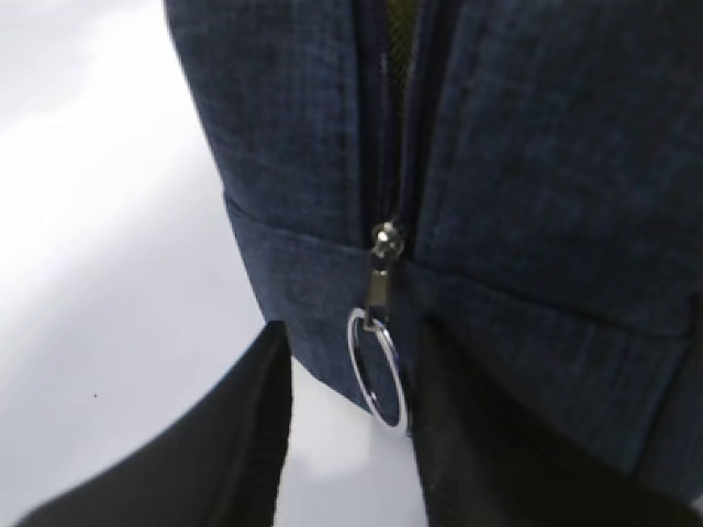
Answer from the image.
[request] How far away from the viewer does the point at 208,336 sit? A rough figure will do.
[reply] 21 centimetres
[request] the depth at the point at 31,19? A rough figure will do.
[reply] 48 centimetres
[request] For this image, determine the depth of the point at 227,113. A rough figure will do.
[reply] 10 centimetres
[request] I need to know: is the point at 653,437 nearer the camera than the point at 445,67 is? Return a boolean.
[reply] false
